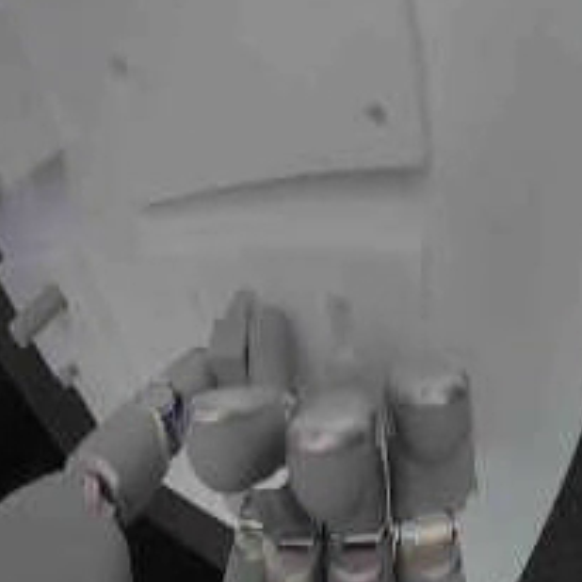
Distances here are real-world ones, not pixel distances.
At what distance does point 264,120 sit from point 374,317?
2.14 inches

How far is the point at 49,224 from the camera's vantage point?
0.200 metres

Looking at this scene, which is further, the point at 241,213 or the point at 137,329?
the point at 137,329

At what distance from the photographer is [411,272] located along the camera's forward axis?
0.105m

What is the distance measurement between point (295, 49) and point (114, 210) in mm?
109

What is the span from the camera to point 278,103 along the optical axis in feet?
0.332

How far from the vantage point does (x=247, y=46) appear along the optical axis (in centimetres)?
9.7

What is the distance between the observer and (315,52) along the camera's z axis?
9.1cm

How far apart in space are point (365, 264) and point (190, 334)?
9.9 cm

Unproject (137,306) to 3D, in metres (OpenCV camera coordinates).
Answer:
(-0.080, 0.004, 0.193)

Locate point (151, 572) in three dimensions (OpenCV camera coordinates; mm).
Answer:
(-362, 594, 856)

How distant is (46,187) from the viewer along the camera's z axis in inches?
7.25

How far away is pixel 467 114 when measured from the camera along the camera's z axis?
87 mm

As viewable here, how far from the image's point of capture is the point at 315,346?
0.134 m

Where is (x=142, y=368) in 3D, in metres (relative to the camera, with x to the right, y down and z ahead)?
(-0.091, 0.036, 0.224)

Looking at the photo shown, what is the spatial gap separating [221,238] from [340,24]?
0.071 m

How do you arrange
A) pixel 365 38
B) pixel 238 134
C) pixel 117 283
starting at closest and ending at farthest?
pixel 365 38 < pixel 238 134 < pixel 117 283

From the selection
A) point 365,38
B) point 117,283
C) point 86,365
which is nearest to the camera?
point 365,38

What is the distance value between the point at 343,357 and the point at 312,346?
1.2cm

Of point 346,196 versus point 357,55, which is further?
point 346,196

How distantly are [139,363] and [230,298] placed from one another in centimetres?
11.0

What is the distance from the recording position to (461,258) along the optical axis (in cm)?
10.3

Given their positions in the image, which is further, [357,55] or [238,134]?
[238,134]
